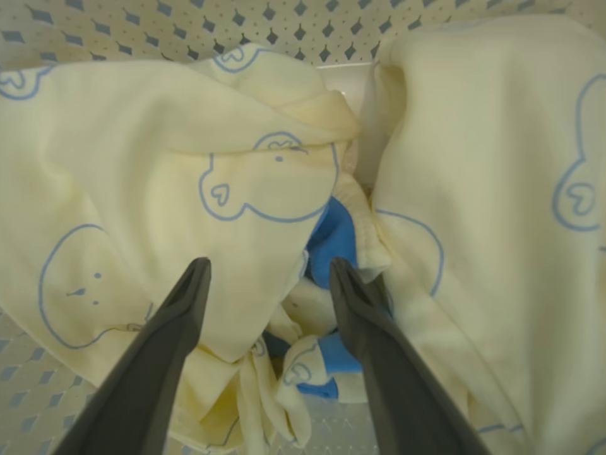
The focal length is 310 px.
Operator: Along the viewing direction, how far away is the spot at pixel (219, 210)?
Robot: Estimated at 7 inches.
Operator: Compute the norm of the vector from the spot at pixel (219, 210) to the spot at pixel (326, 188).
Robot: approx 2 inches
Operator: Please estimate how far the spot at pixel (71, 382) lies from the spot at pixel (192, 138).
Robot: Around 6 inches, point to point.
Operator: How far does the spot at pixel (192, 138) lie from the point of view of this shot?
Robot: It's 7 inches away.
